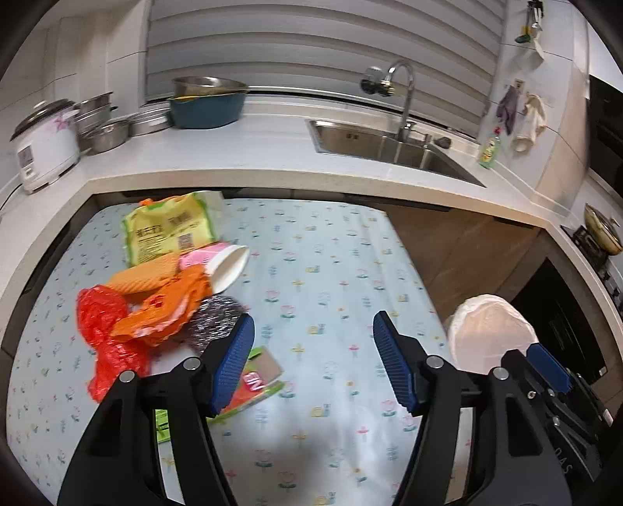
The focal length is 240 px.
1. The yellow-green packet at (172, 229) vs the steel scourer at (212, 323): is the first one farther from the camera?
Yep.
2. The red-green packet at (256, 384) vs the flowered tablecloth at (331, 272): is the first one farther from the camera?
Nope.
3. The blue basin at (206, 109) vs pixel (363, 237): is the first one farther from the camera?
Yep.
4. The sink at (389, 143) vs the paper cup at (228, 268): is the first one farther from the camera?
Yep.
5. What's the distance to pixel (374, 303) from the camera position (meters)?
0.310 m.
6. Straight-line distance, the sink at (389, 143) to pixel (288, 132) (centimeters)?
45.2 cm.
